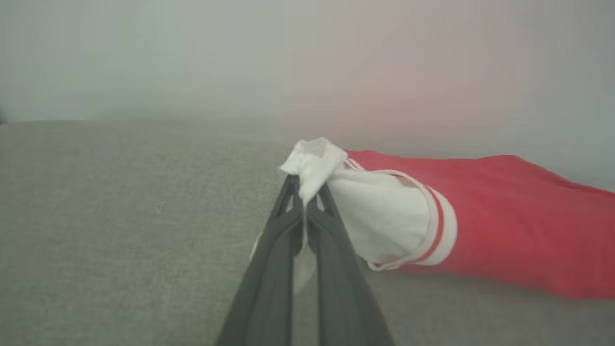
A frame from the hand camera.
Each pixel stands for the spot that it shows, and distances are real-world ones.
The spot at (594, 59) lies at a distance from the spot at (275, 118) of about 48 cm.
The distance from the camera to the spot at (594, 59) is 31 cm.
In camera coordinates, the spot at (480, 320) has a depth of 18 cm.
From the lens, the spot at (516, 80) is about 34 cm away.
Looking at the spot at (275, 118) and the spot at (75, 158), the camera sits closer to the spot at (75, 158).
